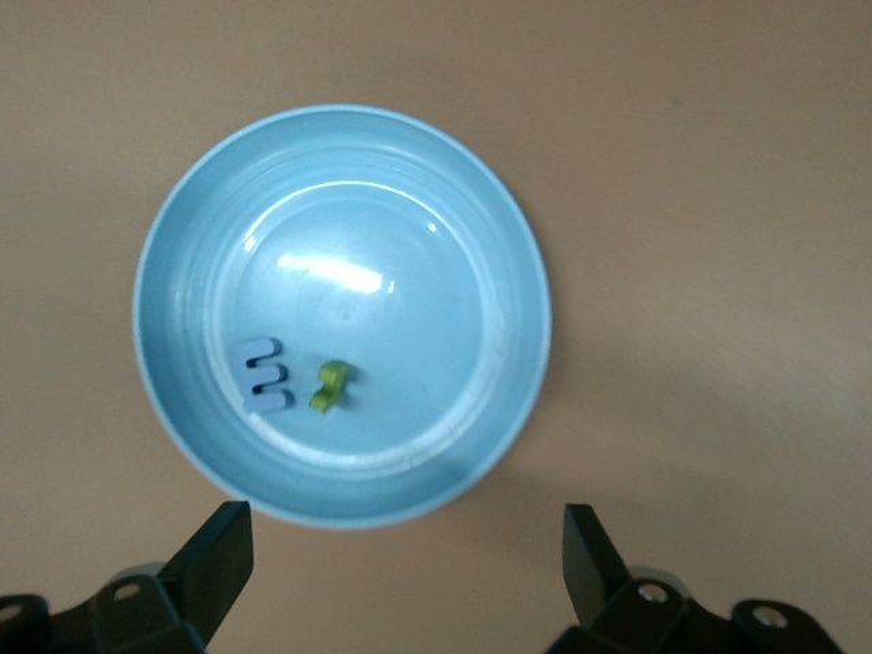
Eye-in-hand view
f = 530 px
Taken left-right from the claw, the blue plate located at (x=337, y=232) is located 4 centimeters to the left.
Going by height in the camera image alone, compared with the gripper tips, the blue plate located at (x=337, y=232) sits higher.
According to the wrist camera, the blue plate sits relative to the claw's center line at 10 centimeters up.
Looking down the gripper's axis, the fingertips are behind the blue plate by 11 centimeters.
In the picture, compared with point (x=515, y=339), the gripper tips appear lower.
